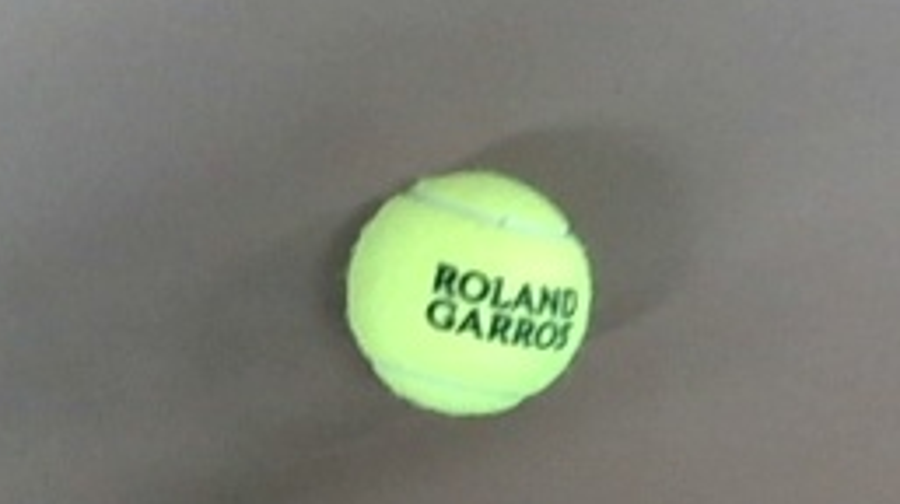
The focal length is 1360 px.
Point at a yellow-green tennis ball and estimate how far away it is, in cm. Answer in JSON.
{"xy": [471, 274], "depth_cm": 36.2}
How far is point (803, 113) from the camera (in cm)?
40.4
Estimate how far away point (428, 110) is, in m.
0.397
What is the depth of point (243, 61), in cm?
38.7
